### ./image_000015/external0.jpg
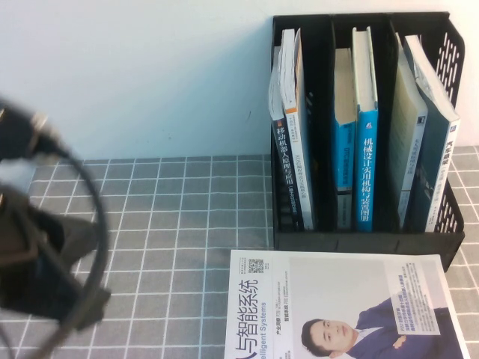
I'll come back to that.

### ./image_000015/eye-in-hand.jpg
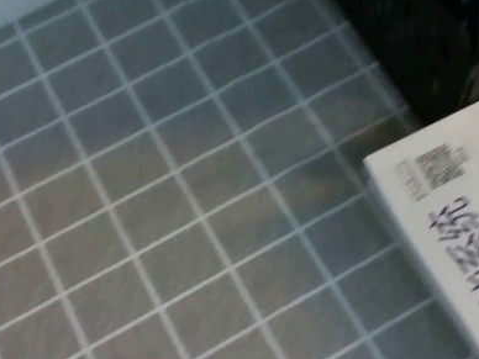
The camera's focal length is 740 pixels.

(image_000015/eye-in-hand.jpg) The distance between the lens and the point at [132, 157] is 535 mm.
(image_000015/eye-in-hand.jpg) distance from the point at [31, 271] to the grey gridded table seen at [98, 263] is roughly 45 mm
